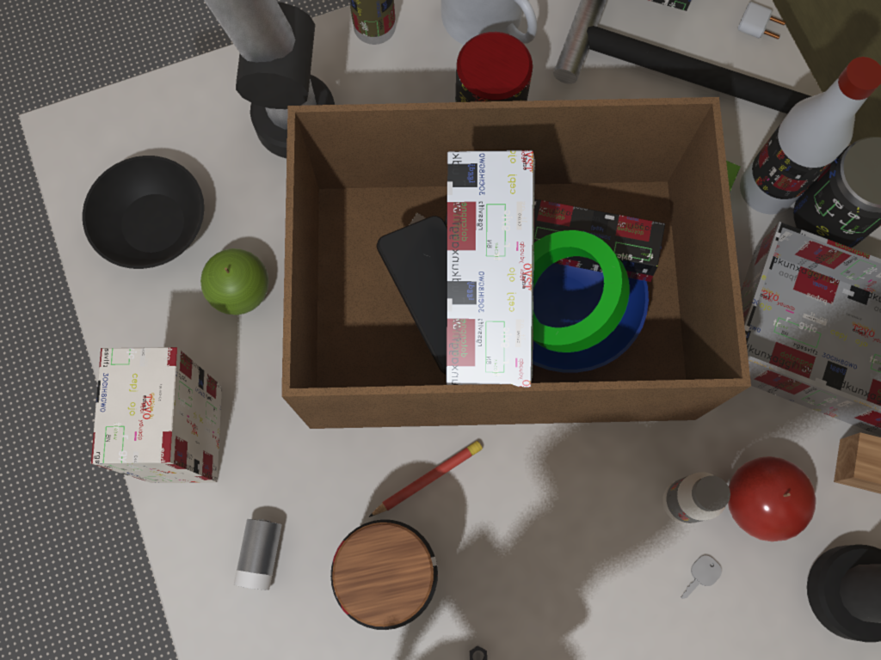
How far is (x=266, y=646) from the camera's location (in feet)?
2.83

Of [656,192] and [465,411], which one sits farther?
[656,192]

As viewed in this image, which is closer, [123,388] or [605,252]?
[123,388]

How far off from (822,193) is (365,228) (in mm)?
452

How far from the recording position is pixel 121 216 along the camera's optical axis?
96.6cm

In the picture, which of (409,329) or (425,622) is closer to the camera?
(425,622)

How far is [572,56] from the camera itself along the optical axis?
990mm

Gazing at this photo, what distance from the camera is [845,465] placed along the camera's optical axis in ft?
2.90

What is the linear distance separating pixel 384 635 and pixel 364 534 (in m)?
0.16

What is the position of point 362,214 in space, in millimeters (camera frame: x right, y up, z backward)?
(-81, 121, -969)

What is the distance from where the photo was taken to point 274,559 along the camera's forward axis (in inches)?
33.96

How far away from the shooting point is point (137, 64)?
1.99 metres

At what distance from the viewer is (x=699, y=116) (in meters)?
0.84

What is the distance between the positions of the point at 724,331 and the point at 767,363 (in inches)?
3.59

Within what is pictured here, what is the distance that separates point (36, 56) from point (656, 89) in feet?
4.95

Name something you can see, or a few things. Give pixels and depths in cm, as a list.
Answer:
- hammer (662, 62): 99.3 cm

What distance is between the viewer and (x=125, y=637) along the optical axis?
168.6cm

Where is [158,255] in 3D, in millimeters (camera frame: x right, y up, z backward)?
(-289, 76, -951)
